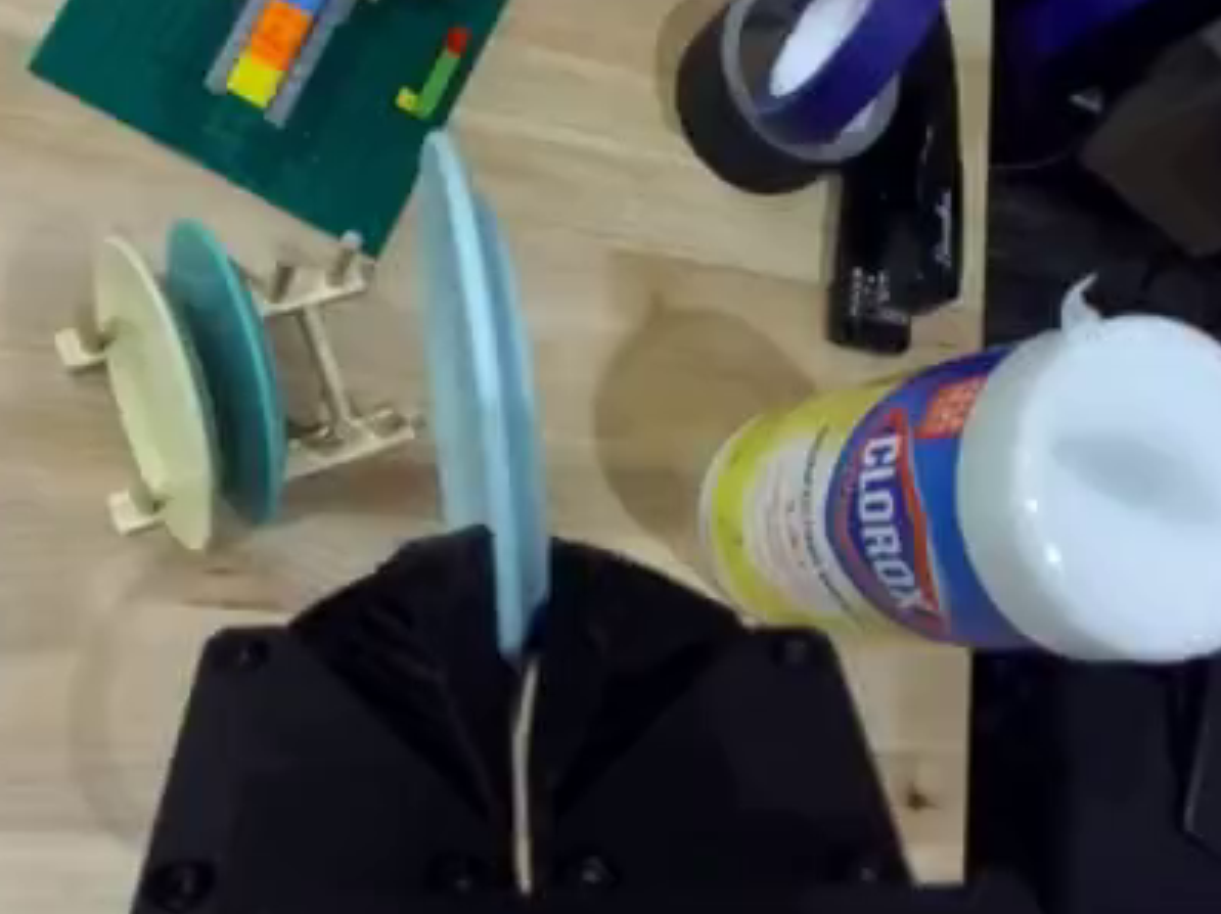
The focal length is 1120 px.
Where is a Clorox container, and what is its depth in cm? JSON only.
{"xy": [1026, 498], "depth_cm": 33.7}
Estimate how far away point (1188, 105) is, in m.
1.421
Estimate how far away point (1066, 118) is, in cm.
158.7
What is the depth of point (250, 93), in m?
0.418
